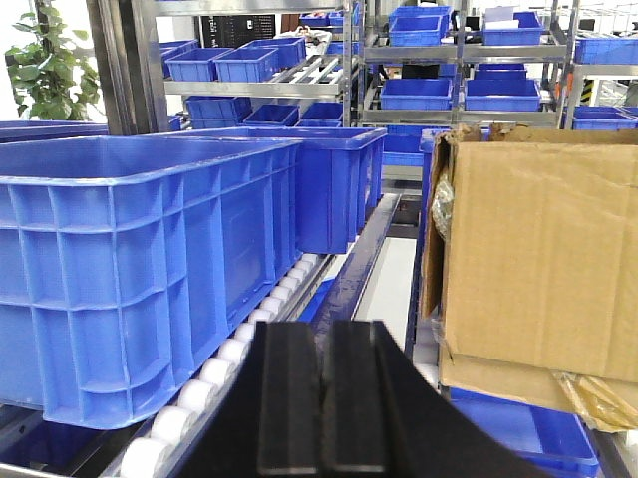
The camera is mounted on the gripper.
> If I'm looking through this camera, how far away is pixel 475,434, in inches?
Approximately 2.9in.
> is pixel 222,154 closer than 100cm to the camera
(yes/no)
Yes
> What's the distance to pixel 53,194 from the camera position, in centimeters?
Roughly 27.8cm.
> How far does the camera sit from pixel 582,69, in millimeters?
2512mm.
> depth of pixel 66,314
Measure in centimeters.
Close to 30.4cm.
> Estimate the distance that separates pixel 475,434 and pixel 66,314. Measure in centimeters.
Just about 29.1cm.
